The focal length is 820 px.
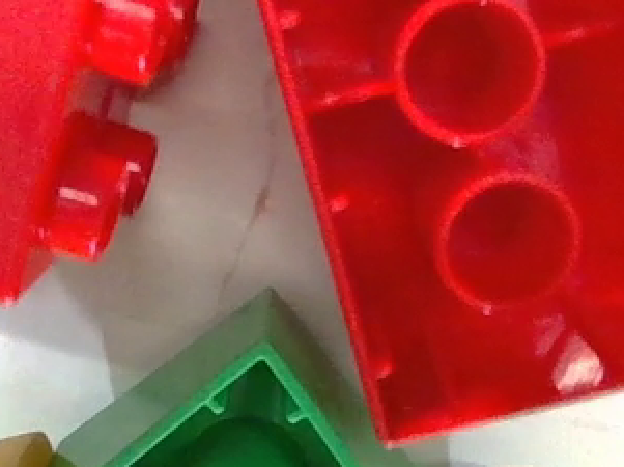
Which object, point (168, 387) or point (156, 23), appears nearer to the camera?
point (156, 23)

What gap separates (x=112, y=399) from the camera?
0.099 metres

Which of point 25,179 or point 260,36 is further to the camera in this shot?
point 260,36

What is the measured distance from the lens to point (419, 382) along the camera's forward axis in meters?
0.077

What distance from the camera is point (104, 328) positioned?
97 mm

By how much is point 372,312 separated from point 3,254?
0.107 feet

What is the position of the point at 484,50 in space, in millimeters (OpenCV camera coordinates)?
(15, -16, 70)

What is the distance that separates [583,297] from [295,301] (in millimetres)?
34

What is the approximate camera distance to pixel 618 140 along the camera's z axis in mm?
72

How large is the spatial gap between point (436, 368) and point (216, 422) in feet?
0.089

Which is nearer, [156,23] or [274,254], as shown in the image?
[156,23]

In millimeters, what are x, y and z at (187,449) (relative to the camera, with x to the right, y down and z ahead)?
(-14, 24, 91)

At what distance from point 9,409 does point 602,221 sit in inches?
2.84

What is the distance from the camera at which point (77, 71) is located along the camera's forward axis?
2.39 inches

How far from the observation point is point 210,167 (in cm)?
9.2

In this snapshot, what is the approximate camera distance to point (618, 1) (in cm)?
6.8

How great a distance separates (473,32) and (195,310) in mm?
47

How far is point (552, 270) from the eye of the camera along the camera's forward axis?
74mm

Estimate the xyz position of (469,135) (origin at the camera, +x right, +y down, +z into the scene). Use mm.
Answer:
(13, -8, 69)

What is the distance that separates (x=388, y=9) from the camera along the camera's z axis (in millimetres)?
72

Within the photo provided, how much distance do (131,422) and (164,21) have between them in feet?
0.136
